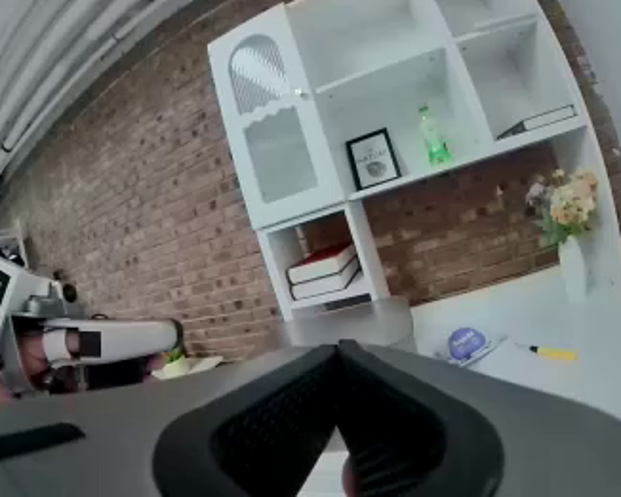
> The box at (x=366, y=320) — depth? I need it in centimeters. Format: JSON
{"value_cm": 72.9}
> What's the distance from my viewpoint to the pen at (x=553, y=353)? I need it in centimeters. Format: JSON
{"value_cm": 55.1}
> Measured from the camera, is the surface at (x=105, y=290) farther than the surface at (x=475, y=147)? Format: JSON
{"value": true}
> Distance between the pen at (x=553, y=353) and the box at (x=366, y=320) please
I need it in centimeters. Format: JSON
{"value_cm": 47.5}
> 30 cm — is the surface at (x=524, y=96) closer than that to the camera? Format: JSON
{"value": false}
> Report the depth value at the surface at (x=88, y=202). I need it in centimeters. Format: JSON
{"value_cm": 165.5}
